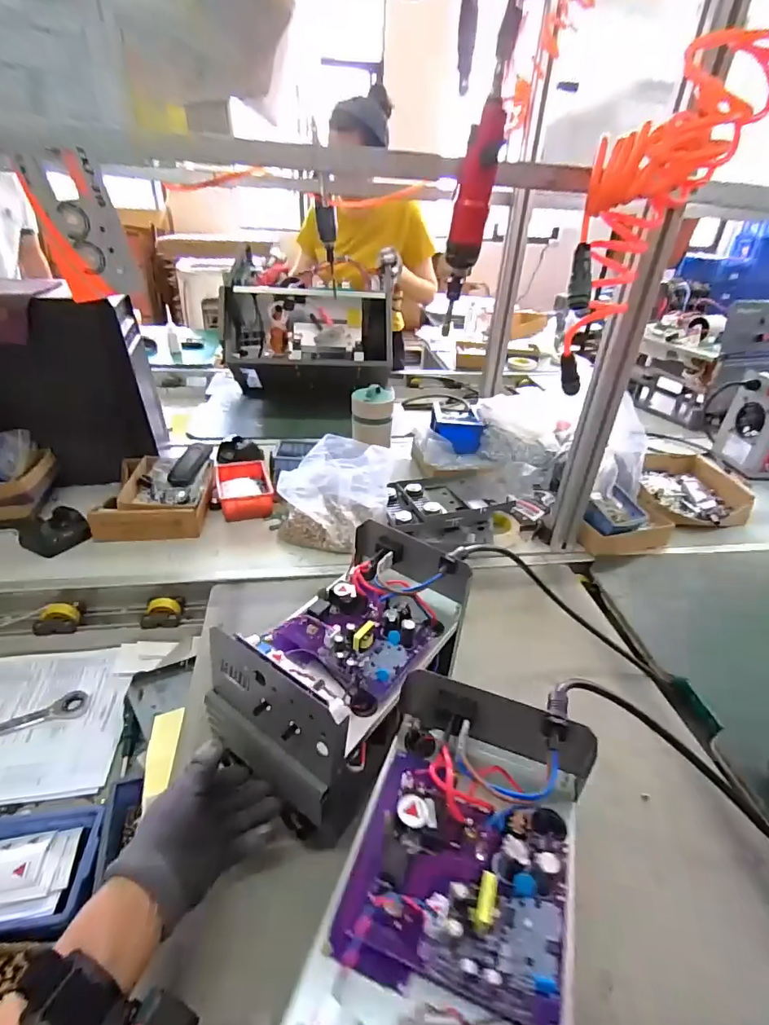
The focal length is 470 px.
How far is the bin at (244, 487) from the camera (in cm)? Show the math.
Opposite edges: (244, 461), (244, 521)
Real span across the line of sight ~ 11.6 cm
Span in the image = 521 - 461 = 60 px
Distance = focal length * real span / span in the image = 470 * 11.6 / 60 = 90.9 cm
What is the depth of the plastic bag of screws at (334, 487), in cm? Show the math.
Opposite edges: (337, 435), (337, 553)
Real span across the line of sight ~ 19.5 cm
Span in the image = 553 - 435 = 118 px
Distance = focal length * real span / span in the image = 470 * 19.5 / 118 = 77.7 cm
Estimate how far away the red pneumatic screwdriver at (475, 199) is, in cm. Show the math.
Opposite edges: (495, 94), (444, 334)
Real span across the line of sight ~ 27.1 cm
Span in the image = sqrt((495 - 444)**2 + (334 - 94)**2) = 245 px
Distance = focal length * real span / span in the image = 470 * 27.1 / 245 = 52.0 cm
